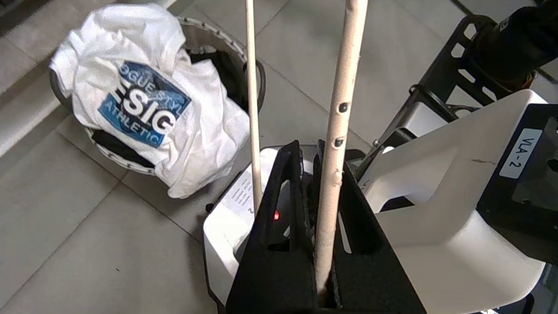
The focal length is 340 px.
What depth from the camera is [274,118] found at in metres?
1.133

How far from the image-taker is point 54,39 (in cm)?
75.9

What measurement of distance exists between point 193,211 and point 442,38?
1.208 metres

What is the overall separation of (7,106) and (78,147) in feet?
0.710

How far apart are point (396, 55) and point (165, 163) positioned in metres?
1.024

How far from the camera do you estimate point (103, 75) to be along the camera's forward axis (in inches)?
24.59

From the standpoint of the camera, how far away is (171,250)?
971 millimetres

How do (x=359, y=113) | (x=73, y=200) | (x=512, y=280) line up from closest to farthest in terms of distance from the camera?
(x=512, y=280)
(x=73, y=200)
(x=359, y=113)

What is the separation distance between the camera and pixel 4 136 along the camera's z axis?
2.767ft

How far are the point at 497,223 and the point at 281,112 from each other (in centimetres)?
97.2

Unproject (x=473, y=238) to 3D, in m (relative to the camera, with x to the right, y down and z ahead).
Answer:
(0.119, 0.050, 0.204)

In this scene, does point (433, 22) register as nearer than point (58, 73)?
No

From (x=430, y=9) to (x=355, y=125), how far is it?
0.652m

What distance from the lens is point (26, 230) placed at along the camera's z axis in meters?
0.888

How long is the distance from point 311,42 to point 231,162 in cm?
67.4

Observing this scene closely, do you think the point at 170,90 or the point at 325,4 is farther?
the point at 325,4

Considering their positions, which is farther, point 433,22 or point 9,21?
point 433,22

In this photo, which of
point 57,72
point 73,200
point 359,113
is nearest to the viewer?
point 57,72

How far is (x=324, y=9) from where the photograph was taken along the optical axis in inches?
50.19

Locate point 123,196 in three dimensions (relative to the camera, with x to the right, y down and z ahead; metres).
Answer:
(-0.449, 0.113, 0.969)

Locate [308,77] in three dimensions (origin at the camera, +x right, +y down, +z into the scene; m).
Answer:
(0.103, -0.278, 1.198)

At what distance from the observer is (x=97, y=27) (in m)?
0.651

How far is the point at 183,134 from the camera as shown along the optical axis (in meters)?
0.673
